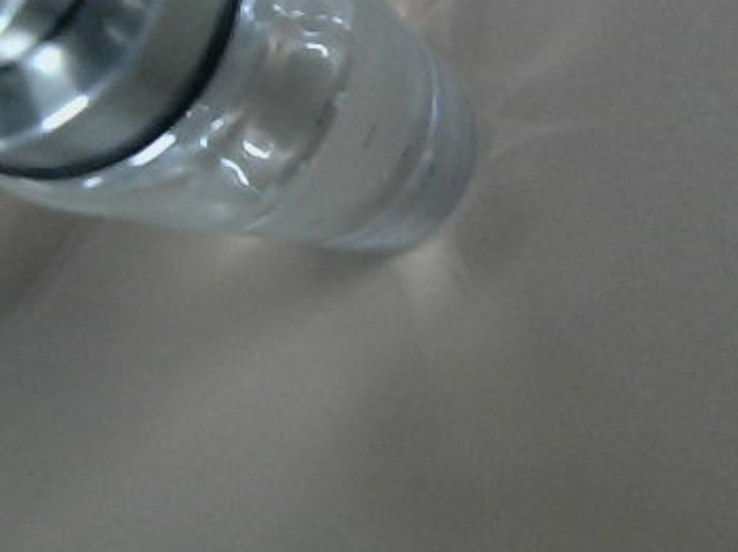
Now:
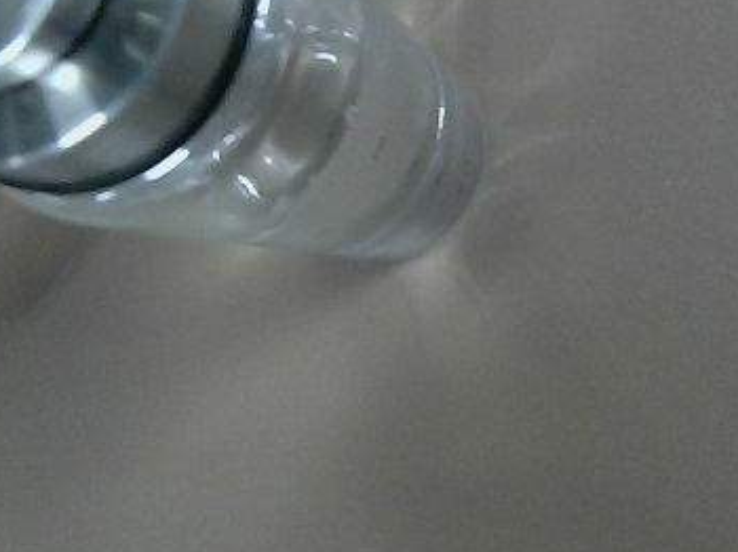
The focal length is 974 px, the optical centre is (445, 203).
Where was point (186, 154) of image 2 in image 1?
[173, 140]
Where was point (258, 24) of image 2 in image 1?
[244, 9]
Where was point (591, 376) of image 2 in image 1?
[586, 367]
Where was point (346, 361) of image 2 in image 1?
[341, 353]
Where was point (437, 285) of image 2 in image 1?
[431, 277]
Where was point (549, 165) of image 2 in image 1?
[543, 156]
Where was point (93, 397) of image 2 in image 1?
[87, 390]
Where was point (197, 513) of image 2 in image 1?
[191, 506]
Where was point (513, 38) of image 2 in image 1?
[507, 29]
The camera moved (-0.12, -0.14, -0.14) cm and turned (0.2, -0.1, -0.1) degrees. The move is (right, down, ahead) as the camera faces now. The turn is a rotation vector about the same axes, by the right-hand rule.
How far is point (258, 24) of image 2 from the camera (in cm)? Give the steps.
Same point in image 1: (244, 9)
Lens distortion: small
Corrected for the turn = (244, 9) rotated by (-0.2, 0.1, 0.1) degrees = (246, 12)
Disparity in x = 246 - 258 = -12 px
Pixels from centre = 246 - 445 = -199 px
Depth = (focal length * move right - pixels from centre * move ahead) / disparity = (974 * (-0.12) - (-199) * (-0.14)) / (-12) = (-116.88 - 27.86) / (-12) = -144.74 / (-12) = 12.1 cm
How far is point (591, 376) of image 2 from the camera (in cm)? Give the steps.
Same point in image 1: (586, 367)
Lens distortion: small
Corrected for the turn = (586, 367) rotated by (-0.2, 0.1, 0.1) degrees = (588, 371)
Disparity in y = 371 - 376 = -5 px, too small to triangulate
Estimated depth ~ 26.2 cm
